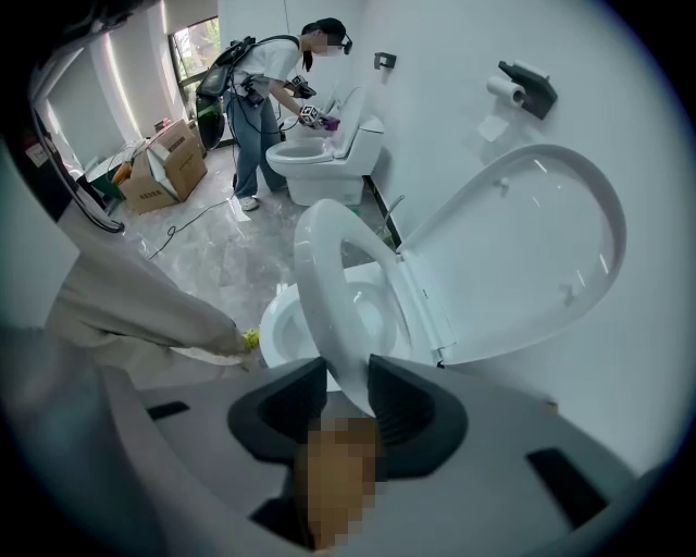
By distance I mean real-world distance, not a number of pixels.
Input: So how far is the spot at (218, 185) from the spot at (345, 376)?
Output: 195.3 cm.
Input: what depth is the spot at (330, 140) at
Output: 95.4 cm.
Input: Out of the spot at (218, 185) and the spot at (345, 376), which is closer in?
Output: The spot at (345, 376).
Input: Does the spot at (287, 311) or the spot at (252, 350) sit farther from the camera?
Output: The spot at (252, 350).
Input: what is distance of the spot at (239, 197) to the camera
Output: 106.3 cm.
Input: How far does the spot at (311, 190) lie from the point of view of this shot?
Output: 109.0 cm.
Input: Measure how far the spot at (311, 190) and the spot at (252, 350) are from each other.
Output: 106.5 cm.
